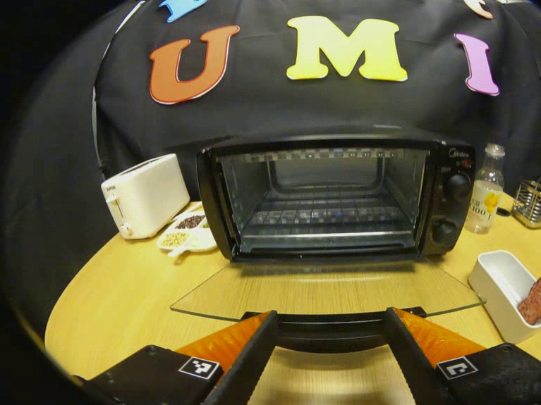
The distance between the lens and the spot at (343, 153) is 21 cm.
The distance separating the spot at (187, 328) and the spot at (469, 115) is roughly 86 cm.
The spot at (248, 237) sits 32 cm from the camera.
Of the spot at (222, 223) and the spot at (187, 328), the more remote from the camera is the spot at (222, 223).
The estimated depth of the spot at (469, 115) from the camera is 43 cm.
